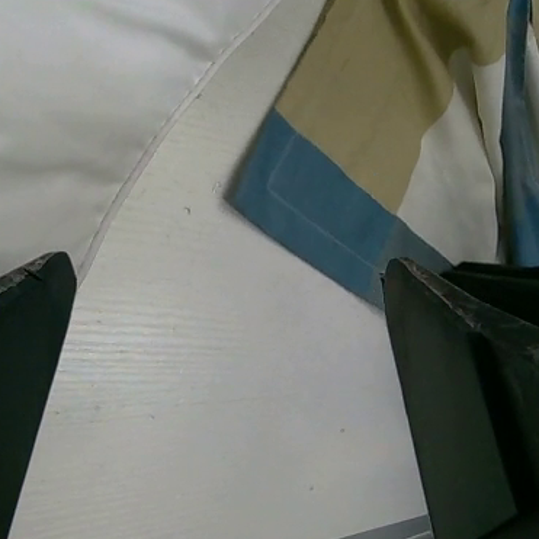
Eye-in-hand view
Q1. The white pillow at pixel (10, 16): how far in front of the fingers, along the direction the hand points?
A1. Close to 58 mm.

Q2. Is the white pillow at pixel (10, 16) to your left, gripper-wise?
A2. Yes.

